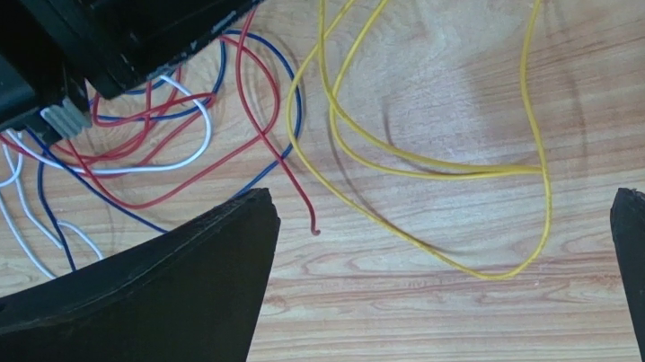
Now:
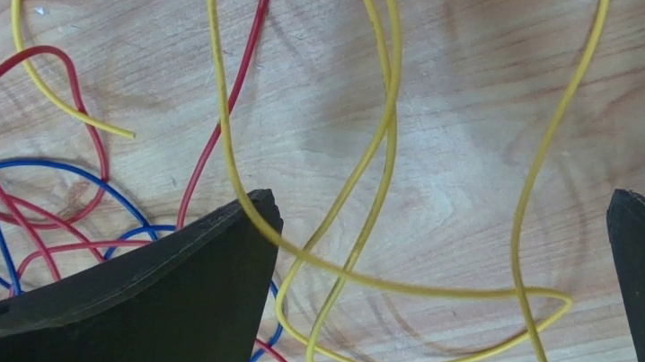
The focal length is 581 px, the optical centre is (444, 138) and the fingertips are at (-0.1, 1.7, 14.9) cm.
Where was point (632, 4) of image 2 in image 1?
out of view
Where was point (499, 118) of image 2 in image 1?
out of view
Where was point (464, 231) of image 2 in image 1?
[451, 65]
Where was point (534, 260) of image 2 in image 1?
[499, 98]
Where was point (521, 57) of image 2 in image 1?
out of view
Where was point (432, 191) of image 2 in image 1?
[433, 27]
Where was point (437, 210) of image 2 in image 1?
[434, 44]
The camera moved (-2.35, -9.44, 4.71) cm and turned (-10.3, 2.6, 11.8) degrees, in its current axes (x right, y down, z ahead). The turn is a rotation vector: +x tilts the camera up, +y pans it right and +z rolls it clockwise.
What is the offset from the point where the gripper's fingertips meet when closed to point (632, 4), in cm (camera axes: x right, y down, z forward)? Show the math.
In image 1: out of view, so can't triangulate
Depth by eye ≈ 13.3 cm
Right of the camera = (x - centre x) * depth / focal length = (632 - 444) * 13.3 / 581 = 4.3 cm
Down from the camera = (y - centre y) * depth / focal length = (4 - 138) * 13.3 / 581 = -3.1 cm
From the fingertips = (right, down, depth) - fingertips = (4.3, -3.1, 13.3) - (-0.1, 1.7, 14.9) = (4.4, -4.8, -1.6) cm
Between the fingers? no
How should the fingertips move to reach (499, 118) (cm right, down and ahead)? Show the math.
In image 1: out of view, so can't triangulate
Depth by eye ≈ 15.2 cm
Right of the camera = (x - centre x) * depth / focal length = (499 - 444) * 15.2 / 581 = 1.4 cm
Down from the camera = (y - centre y) * depth / focal length = (118 - 138) * 15.2 / 581 = -0.5 cm
From the fingertips = (right, down, depth) - fingertips = (1.4, -0.5, 15.2) - (-0.1, 1.7, 14.9) = (1.5, -2.2, 0.3) cm
Between the fingers? no
